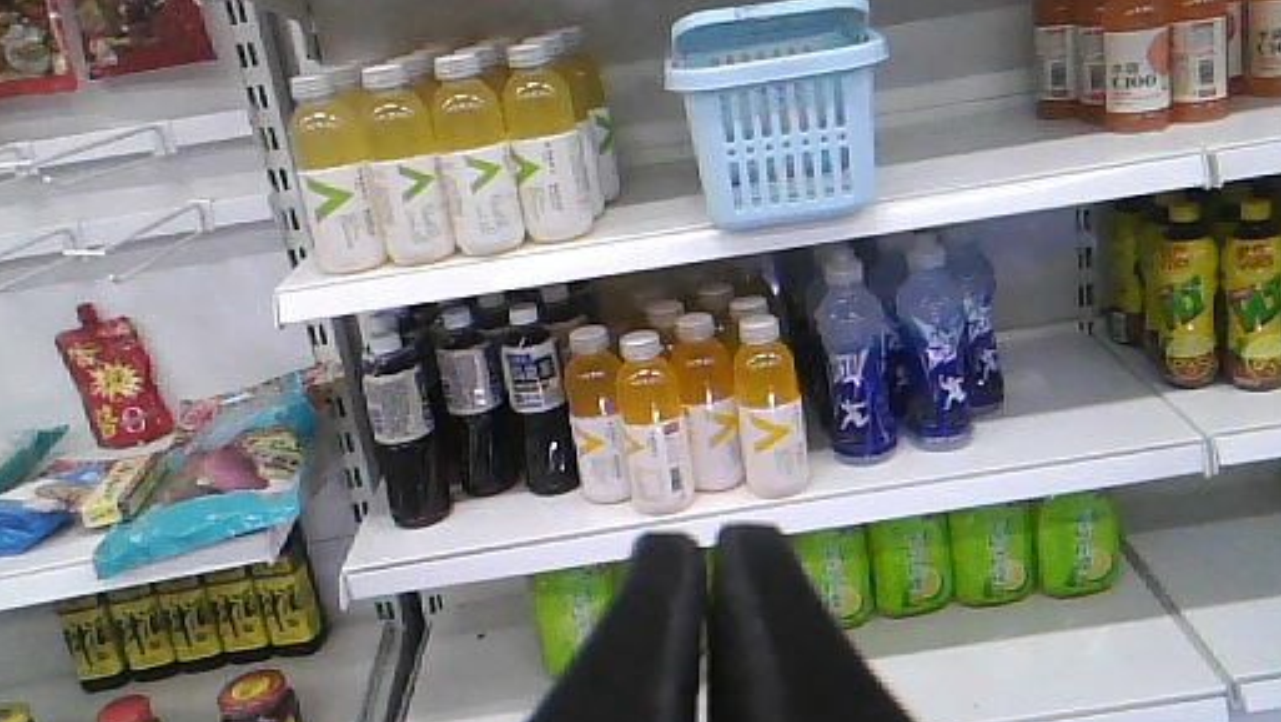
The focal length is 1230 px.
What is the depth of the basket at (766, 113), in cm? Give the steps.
Physical span ≈ 16.0 cm
Edge pixels: (690, 124), (871, 100)
Span in the image = √((871 − 690)² + (124 − 100)²) = 183 px
Distance from the camera = focal length × physical span ÷ span in the image = 1230 × 16.0 ÷ 183 = 107.5 cm
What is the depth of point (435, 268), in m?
1.151
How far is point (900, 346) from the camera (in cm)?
130.3
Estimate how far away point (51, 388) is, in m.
1.501
